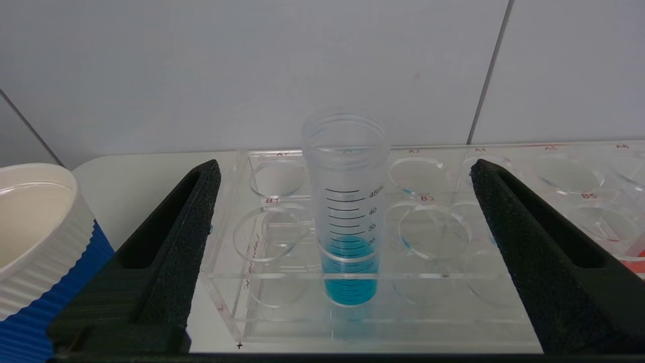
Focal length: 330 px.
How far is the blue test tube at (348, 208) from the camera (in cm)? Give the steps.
Actual span: about 2.7 cm
Edge pixels: (314, 214), (384, 203)
Apparent span = sqrt((384 - 314)^2 + (214 - 203)^2) = 71 px
Distance from the camera = focal length * actual span / apparent span = 330 * 2.7 / 71 = 12.5 cm
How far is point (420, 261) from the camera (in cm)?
20.6
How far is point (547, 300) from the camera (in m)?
0.078
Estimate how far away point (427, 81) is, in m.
0.258
